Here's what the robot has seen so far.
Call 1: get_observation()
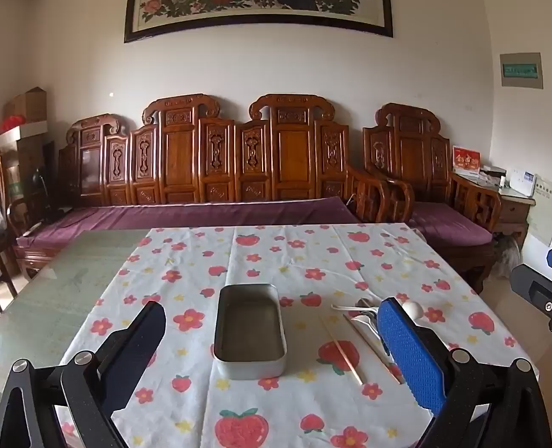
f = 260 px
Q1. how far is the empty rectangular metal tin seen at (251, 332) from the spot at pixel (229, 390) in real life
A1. Approx. 14.1cm.

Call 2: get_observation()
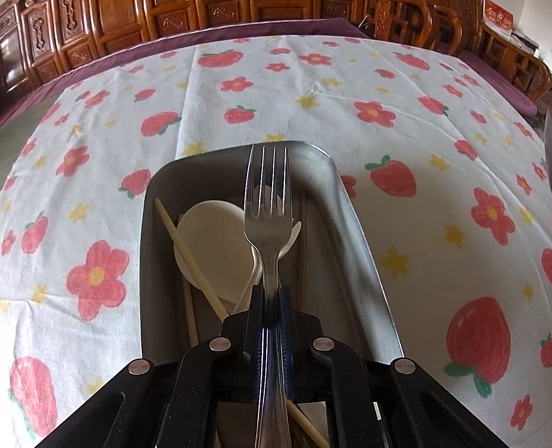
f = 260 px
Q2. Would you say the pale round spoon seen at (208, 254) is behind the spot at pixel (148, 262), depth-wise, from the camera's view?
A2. Yes.

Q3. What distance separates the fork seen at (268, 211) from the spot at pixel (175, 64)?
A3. Approx. 39.6cm.

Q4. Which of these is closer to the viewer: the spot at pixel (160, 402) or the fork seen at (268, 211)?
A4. The spot at pixel (160, 402).

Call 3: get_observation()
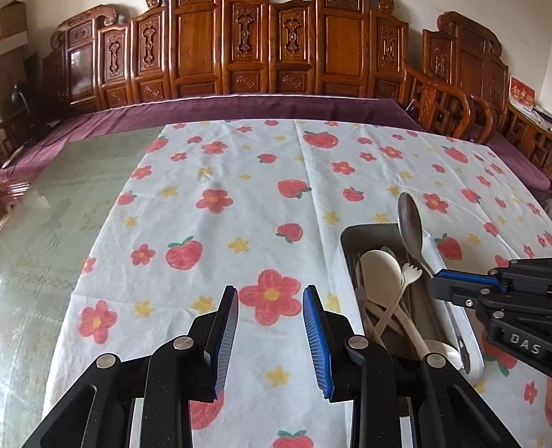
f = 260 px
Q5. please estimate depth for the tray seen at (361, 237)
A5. Approx. 30.0cm.

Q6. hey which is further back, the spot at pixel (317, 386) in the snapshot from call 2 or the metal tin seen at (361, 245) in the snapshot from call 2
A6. The metal tin seen at (361, 245) in the snapshot from call 2.

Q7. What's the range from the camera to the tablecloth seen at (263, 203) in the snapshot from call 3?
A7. Approx. 39.5cm.

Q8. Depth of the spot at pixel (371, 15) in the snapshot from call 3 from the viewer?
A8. Approx. 90.9cm.

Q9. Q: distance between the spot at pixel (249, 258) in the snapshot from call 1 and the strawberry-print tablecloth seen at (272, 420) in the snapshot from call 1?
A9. Approx. 49.3cm.

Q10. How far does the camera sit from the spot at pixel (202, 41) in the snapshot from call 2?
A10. Approx. 72.7cm.

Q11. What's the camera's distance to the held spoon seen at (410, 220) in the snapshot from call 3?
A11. Approx. 17.8cm.

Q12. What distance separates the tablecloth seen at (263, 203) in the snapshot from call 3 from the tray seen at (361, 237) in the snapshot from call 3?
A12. Approx. 16.0cm.

